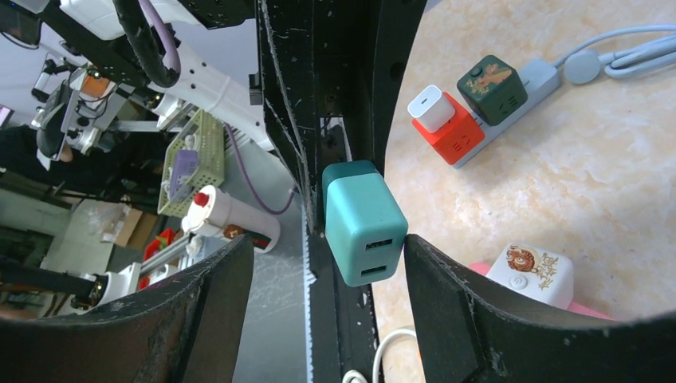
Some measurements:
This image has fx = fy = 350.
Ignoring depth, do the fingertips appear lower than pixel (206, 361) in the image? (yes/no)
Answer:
No
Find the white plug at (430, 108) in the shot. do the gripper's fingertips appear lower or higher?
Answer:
Lower
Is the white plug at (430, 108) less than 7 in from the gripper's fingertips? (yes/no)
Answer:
No
